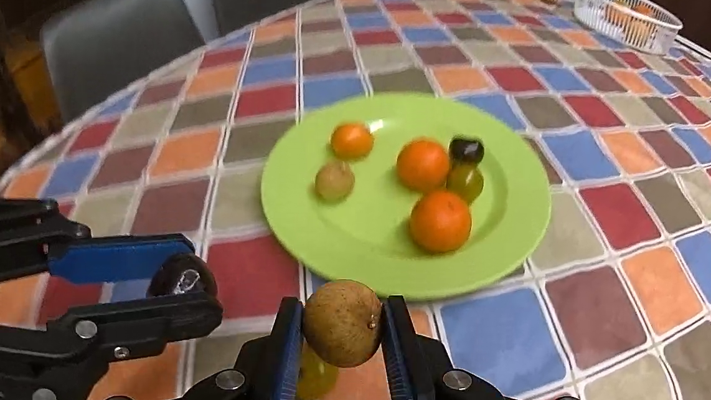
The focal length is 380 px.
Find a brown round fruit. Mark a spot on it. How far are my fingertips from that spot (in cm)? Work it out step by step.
Where the fingertips would meet: pixel (345, 309), depth ≈ 12.9 cm
Brown round fruit: pixel (341, 324), depth ≈ 10.7 cm
Ahead = object depth - fingertip depth = 10.7 - 12.9 = -2.2 cm
Right of the fingertips ≈ -0.1 cm
Down from the fingertips ≈ -0.2 cm
Total distance = √(ahead² + right² + down²) = √((-2.2)² + (-0.1)² + (-0.2)²) = 2.2 cm
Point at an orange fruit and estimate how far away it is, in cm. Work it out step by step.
Pixel: (441, 217)
Edges: (409, 221), (471, 221)
Span in pixels = 471 - 409 = 62 px
Actual span ≈ 4.0 cm
Distance from the camera = focal length × actual span / span in pixels = 380 × 4.0 / 62 = 24.5 cm
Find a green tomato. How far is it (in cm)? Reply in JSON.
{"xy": [466, 180], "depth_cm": 26.6}
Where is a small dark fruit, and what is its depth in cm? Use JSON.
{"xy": [466, 149], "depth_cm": 29.3}
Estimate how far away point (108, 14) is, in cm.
69.9
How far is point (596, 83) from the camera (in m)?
0.424
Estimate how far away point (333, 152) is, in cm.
32.3
